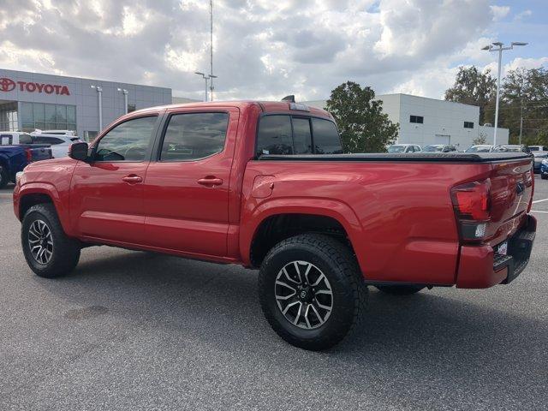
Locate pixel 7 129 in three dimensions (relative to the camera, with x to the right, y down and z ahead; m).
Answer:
(-26.39, -7.50, 47.75)

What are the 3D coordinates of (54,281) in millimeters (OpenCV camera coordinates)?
(-2380, 821, 5230)

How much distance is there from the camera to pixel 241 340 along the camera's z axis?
369 cm

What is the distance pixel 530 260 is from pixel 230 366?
183 inches

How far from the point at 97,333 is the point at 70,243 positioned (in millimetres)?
1754

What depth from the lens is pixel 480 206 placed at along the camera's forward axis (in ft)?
9.40

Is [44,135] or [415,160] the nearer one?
[415,160]

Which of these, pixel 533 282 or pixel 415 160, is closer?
pixel 415 160

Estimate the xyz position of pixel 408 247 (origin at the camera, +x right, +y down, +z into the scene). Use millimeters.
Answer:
(856, 264, 3062)

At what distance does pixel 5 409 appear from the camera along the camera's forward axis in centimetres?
272

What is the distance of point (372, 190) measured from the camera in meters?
3.15

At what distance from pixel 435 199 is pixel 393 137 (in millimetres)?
16844

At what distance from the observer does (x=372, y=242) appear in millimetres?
3170

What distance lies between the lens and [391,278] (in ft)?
10.5

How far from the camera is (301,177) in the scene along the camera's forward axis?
3.46 meters

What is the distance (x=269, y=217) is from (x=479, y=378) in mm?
1783

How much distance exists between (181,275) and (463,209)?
3.54 m

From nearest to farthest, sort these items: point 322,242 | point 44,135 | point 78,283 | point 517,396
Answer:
point 517,396 → point 322,242 → point 78,283 → point 44,135

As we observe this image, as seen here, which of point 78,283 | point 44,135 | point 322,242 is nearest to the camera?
point 322,242

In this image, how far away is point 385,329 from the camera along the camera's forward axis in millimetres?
3938

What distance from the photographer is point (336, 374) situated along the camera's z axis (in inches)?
124

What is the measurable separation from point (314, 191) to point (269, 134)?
0.95 m
